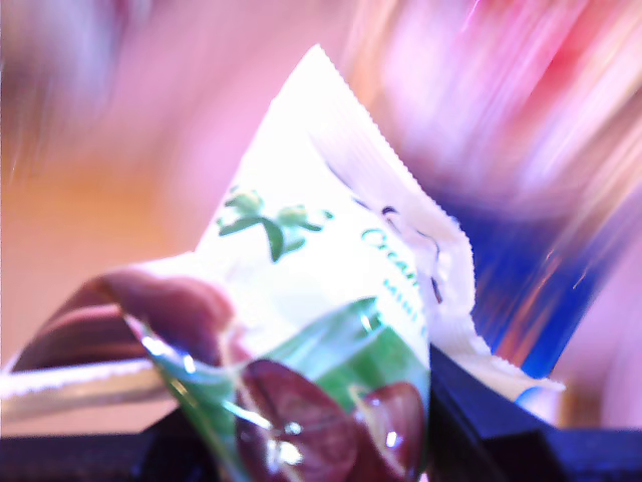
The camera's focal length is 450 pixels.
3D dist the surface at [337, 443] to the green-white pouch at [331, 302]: 2.4 centimetres
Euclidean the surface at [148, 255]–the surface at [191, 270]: 26.8 centimetres
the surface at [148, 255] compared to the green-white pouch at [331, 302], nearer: the green-white pouch at [331, 302]
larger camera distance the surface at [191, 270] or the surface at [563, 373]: the surface at [563, 373]
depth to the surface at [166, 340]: 7.9 centimetres
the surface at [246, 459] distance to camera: 7.3 centimetres
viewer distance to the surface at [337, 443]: 7.6 centimetres
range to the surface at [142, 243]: 34.2 centimetres
